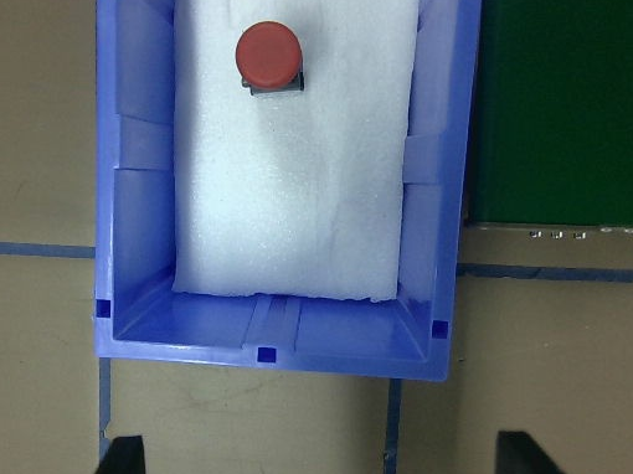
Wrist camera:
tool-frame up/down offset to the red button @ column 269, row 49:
14.9 centimetres up
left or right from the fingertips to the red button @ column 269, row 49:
left
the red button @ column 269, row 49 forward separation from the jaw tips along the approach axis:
18.9 centimetres
